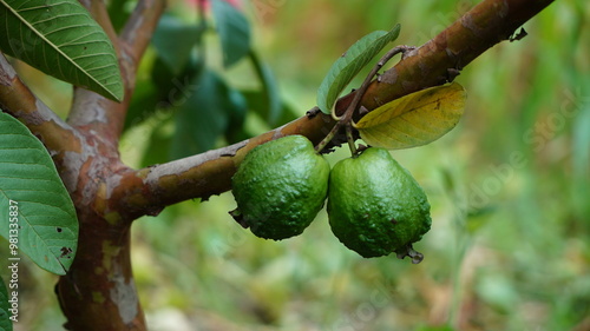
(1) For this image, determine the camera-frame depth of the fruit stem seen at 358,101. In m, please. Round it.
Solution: About 0.52 m
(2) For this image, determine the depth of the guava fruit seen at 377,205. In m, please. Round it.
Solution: About 0.51 m
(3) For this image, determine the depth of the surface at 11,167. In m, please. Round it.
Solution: About 0.51 m
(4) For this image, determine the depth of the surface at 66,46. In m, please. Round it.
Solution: About 0.55 m
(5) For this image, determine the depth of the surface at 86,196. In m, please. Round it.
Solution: About 0.58 m
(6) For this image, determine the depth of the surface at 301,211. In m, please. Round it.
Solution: About 0.52 m
